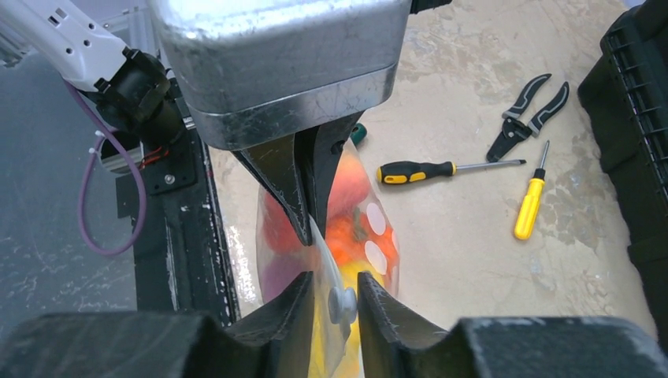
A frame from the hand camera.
* **the white slider at (x=342, y=303) distance from fingertips:** 19 mm
